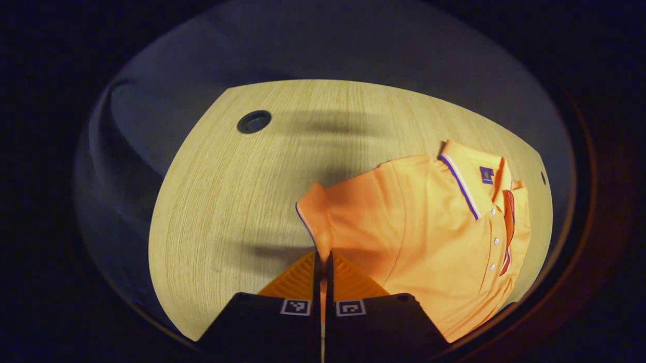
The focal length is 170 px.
Please tell me the depth of pixel [445, 156] as seen from the camera. I need it in m. A rough figure will do.
Answer:
About 0.17 metres.
Who's closer to the camera, pixel [219, 199] or pixel [301, 64]?
Answer:
Pixel [219, 199].
What's the straight distance from pixel [356, 179] over to the pale wood-grain bench at [224, 204]? I need it in m. A rough figure will do.
Answer:
About 0.15 metres.
what is distance of pixel [356, 179] to the camera
I need it in m. A rough figure will do.
Answer:
About 0.17 metres.
Pixel [224, 160] and pixel [303, 238]: which one is nearer to the camera?
Answer:
Pixel [303, 238].
So how far away from us is the pale wood-grain bench at [224, 204] in this picture? I need it in m. A rough figure will do.
Answer:
About 0.17 metres.
what depth is pixel [337, 200] at
I need it in m. A rough figure will do.
Answer:
About 0.16 metres.
